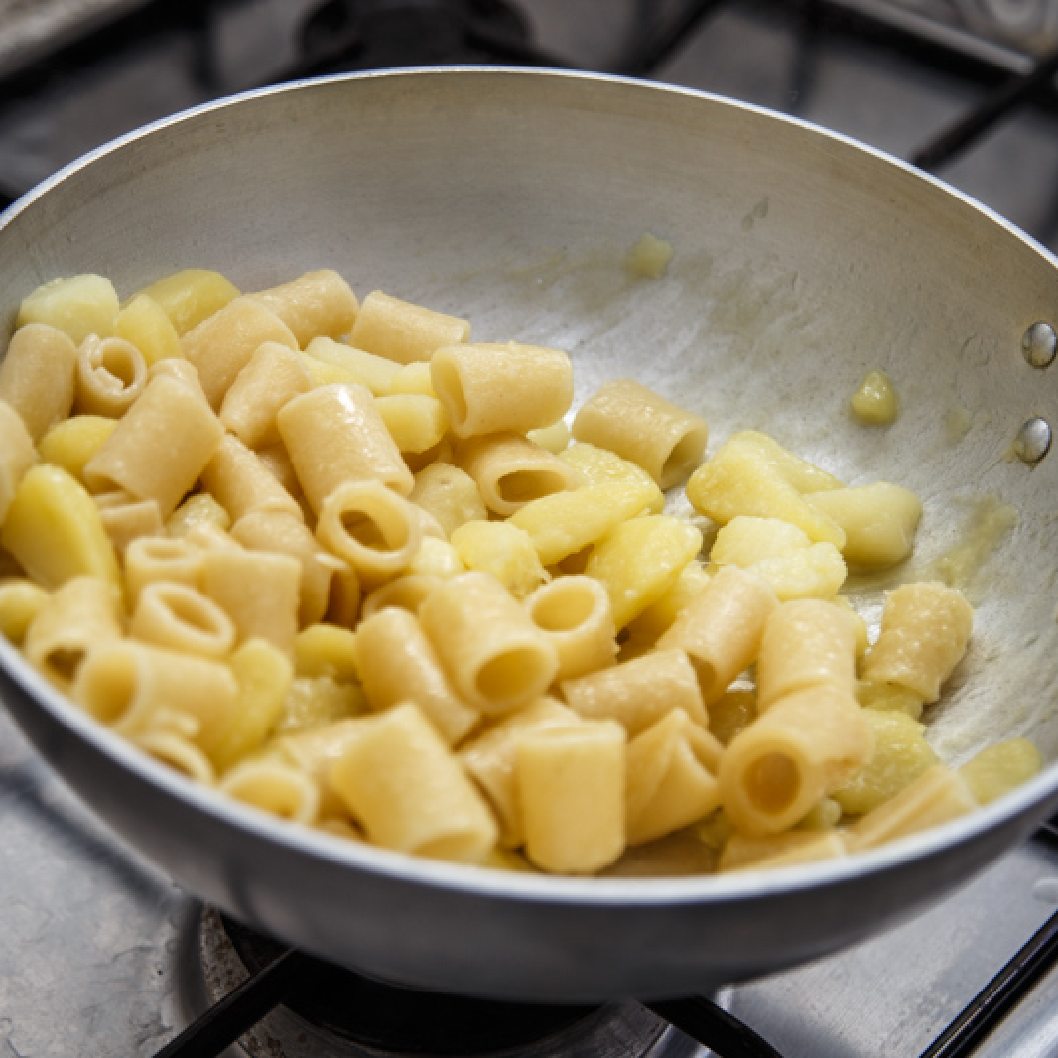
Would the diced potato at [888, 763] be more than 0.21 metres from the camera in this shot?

yep

